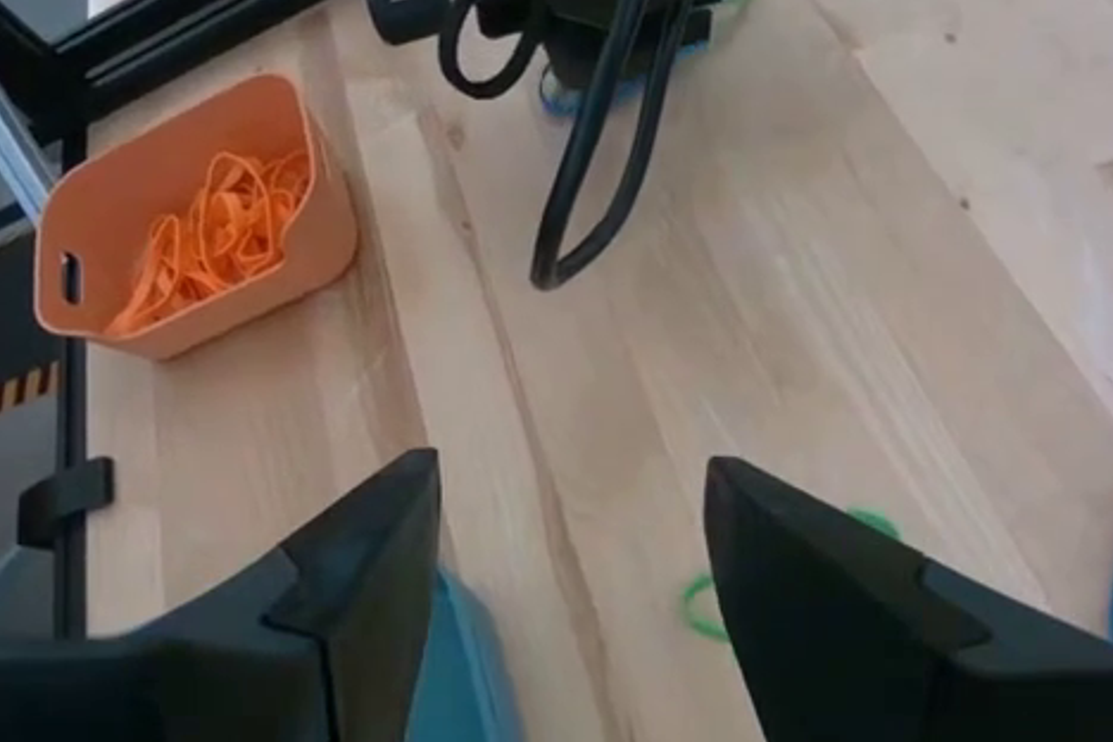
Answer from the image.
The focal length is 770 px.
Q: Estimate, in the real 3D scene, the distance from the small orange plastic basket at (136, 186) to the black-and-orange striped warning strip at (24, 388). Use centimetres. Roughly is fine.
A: 153
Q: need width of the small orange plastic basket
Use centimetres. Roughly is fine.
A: 16
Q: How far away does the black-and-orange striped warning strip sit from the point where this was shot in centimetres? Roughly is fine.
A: 167
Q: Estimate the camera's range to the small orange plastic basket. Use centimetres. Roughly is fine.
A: 41
